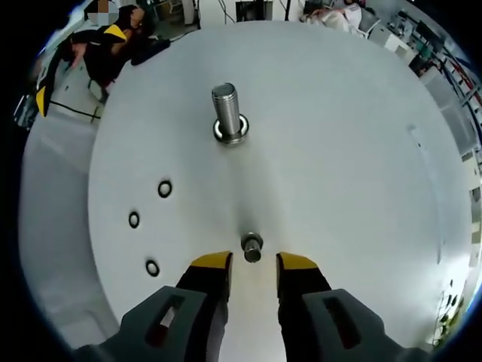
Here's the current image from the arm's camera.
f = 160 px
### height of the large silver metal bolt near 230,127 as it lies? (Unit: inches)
~2.6 inches.

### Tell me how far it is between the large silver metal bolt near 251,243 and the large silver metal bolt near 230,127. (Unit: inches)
~4.0 inches.

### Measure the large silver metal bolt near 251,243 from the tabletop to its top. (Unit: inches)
~0.8 inches.

